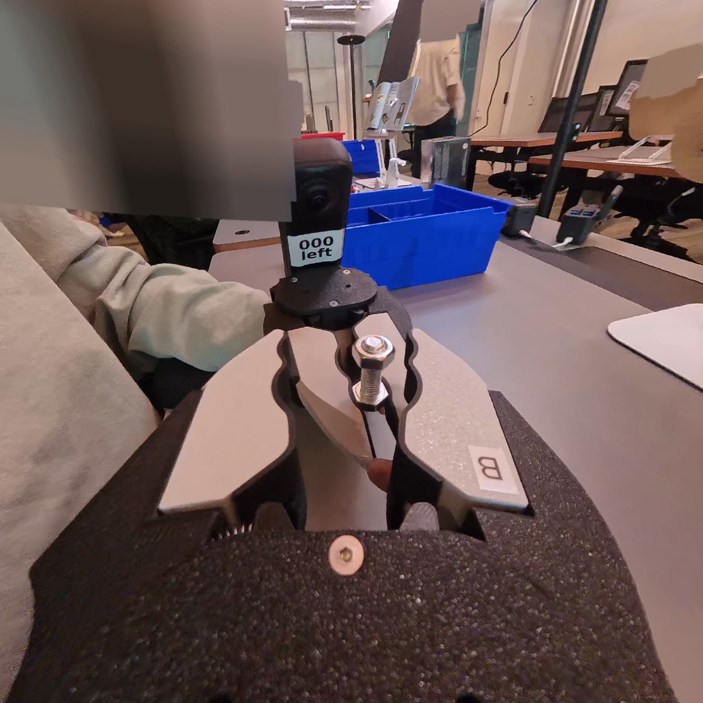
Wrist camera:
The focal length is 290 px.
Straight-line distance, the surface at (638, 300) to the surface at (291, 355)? around 467 mm
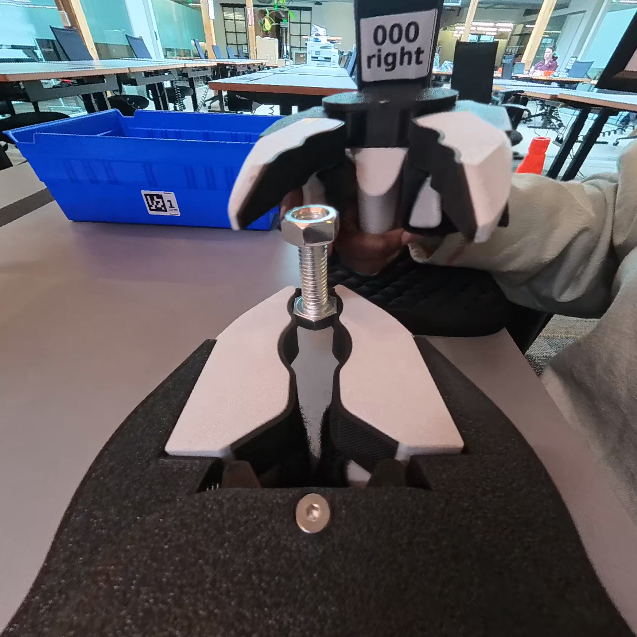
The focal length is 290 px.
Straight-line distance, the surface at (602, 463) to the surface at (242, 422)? around 225 mm
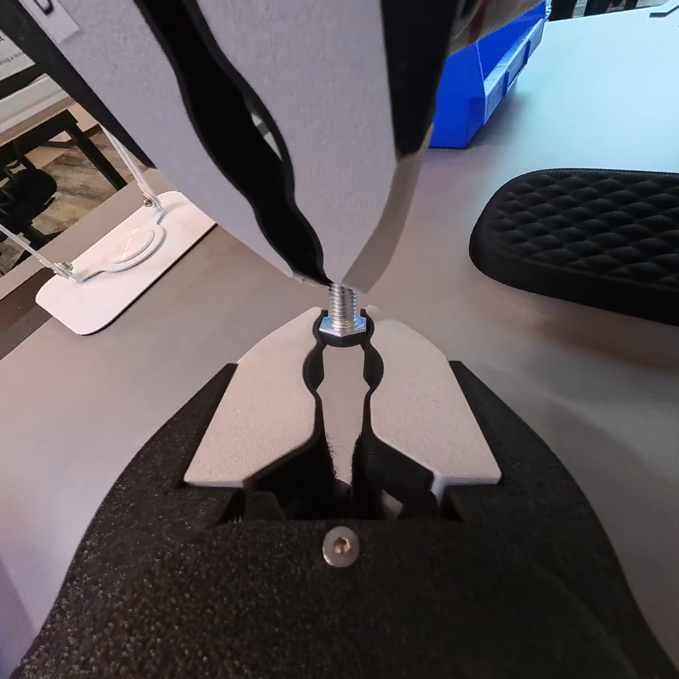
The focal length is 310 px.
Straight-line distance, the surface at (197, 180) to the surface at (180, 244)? around 338 mm
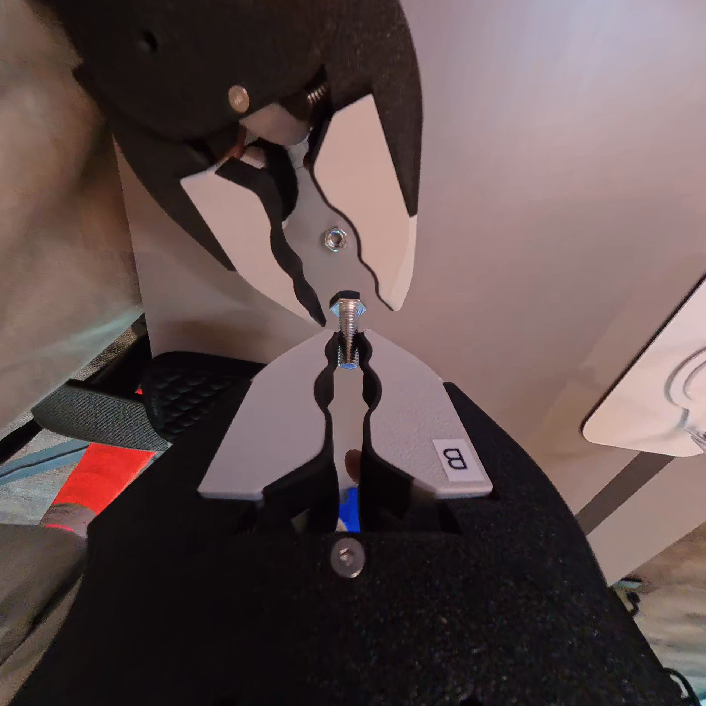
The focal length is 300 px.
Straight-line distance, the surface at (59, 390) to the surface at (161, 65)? around 437 mm
